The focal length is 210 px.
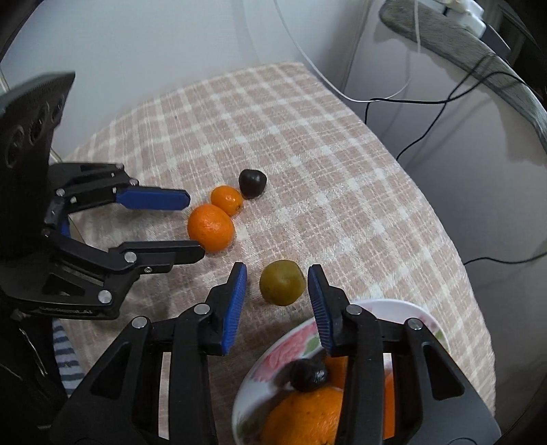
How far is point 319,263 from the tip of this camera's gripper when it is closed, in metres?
0.049

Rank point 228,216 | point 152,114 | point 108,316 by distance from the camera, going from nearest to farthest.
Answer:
point 108,316, point 228,216, point 152,114

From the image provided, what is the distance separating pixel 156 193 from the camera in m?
0.137

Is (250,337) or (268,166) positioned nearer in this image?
(250,337)

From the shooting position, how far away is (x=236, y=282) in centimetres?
9.7

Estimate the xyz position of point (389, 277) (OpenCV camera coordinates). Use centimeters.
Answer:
(10.1, 5.4, 16.1)

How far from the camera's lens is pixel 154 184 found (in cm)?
18.6

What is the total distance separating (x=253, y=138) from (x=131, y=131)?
0.174 metres

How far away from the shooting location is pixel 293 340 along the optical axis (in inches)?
4.49

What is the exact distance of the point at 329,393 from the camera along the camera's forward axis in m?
0.093

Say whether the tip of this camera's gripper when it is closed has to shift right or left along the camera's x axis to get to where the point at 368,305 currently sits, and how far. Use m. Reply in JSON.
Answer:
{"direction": "right", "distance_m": 0.061}

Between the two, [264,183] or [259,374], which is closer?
[259,374]

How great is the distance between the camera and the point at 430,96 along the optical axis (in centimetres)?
23.9

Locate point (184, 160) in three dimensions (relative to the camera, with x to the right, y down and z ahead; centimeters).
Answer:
(-9.5, -5.9, 20.1)

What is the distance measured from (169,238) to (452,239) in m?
0.463

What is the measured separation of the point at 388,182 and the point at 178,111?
0.275 metres

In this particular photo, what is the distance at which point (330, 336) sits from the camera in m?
0.069

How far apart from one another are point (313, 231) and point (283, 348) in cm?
9.9

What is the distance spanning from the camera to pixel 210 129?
22.2 centimetres

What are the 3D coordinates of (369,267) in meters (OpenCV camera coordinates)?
(0.081, 0.044, 0.165)

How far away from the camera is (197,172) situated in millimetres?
196

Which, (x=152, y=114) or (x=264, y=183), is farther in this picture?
(x=152, y=114)

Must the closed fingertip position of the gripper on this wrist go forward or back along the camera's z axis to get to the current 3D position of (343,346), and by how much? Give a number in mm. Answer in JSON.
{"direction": "back", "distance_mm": 65}

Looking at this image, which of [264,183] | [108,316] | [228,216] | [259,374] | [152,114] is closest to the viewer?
[108,316]

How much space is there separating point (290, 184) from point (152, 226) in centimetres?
13.4

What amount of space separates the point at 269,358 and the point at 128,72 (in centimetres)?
37.3

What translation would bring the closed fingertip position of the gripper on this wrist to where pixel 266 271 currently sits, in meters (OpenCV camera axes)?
(-0.007, 0.001, 0.010)
